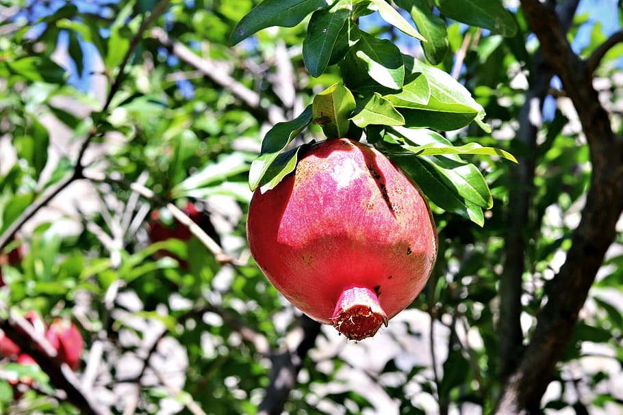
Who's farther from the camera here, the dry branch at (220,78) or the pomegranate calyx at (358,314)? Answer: The dry branch
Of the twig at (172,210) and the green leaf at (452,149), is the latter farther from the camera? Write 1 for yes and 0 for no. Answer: 0
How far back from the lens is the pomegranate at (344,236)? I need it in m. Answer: Around 0.503 metres
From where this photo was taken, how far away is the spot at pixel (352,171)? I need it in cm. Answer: Around 51.4 centimetres
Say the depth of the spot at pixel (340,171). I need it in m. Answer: Around 0.514 metres
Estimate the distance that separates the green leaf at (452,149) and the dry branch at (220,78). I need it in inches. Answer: Around 27.7 inches
